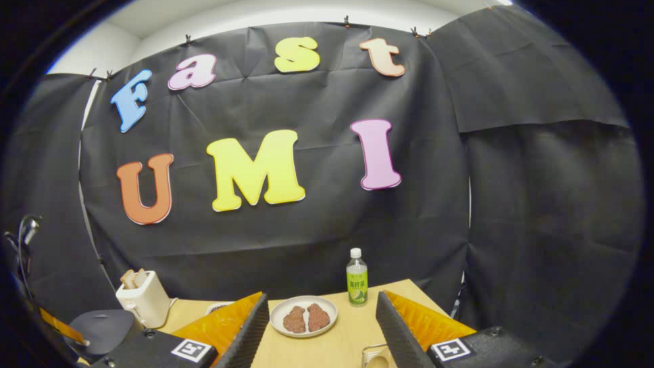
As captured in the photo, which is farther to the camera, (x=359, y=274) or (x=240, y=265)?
(x=240, y=265)

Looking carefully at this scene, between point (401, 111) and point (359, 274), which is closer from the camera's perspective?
point (359, 274)

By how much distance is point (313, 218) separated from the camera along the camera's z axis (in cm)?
78.4

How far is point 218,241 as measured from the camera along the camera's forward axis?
70.8 centimetres

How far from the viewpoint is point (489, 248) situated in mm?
711

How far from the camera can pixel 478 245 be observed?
780 mm

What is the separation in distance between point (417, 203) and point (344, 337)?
66.6cm

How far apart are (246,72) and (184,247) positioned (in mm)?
868

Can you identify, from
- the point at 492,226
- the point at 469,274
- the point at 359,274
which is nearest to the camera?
the point at 359,274

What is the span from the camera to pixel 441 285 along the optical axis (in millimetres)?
840

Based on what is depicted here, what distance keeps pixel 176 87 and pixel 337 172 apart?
85.0cm

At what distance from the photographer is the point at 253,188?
764 mm

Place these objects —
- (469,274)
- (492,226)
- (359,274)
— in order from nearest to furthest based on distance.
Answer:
1. (359,274)
2. (492,226)
3. (469,274)

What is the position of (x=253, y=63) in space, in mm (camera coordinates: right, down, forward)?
(-312, -623, 781)

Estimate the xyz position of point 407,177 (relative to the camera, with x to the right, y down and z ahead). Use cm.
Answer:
(33.8, -3.8, 86.0)

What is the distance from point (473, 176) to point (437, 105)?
416 millimetres

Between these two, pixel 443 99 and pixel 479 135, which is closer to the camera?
pixel 479 135

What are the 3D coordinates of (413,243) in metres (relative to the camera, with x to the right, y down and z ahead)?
(0.382, 0.284, 0.847)

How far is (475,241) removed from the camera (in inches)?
31.45

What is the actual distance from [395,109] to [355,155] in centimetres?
31.3

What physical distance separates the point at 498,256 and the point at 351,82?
1.058 m

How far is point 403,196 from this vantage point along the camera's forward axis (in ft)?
2.793

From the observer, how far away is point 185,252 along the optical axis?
2.201ft
